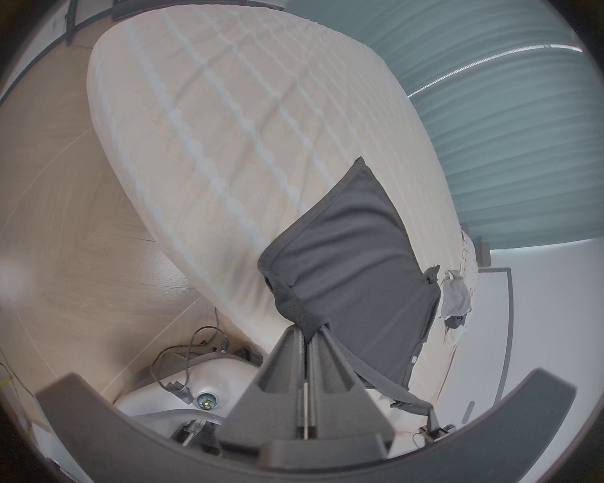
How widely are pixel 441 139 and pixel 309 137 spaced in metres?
1.579

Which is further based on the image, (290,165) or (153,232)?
(290,165)

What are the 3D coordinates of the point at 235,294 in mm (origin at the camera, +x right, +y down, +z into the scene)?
(-75, 60, 177)

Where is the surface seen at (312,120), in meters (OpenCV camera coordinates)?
(0.018, -0.208, 0.252)

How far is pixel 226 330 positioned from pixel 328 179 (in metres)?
0.586

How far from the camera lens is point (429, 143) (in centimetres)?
81.5

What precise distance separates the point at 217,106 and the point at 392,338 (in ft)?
1.756

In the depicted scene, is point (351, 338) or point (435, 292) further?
point (435, 292)

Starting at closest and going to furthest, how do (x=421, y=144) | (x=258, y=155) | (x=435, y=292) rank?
(x=258, y=155)
(x=435, y=292)
(x=421, y=144)

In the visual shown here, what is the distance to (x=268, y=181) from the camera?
202mm

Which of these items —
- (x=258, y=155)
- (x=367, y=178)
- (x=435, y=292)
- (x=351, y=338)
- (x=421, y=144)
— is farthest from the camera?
(x=421, y=144)

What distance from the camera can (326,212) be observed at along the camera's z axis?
0.801ft

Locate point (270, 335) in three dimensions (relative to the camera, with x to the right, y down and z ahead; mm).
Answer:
(-40, 120, 195)

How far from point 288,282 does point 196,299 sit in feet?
1.533

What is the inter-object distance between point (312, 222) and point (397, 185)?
1.053 ft

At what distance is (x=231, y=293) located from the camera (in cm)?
17.5

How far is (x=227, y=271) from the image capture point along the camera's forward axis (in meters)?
0.172

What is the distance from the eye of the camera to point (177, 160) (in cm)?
14.4

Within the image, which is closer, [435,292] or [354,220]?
[354,220]

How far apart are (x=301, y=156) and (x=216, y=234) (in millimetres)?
161

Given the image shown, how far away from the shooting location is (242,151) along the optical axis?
18.4 centimetres

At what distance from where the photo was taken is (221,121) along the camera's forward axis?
0.168 meters

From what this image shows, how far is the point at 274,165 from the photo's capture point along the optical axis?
0.208 meters
